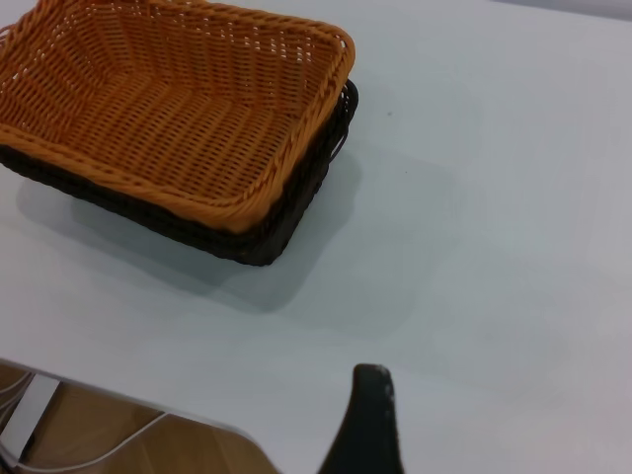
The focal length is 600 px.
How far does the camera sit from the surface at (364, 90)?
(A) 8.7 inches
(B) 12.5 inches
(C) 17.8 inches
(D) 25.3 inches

(D)

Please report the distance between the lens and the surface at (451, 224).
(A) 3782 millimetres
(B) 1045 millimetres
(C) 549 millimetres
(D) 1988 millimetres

(C)

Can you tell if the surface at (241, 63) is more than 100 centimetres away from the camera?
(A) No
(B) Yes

(A)

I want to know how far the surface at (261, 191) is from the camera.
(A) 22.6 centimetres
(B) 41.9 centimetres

(B)

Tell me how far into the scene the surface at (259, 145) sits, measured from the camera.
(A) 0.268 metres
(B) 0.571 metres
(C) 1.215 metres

(B)

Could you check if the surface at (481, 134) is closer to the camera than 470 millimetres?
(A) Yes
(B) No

(B)

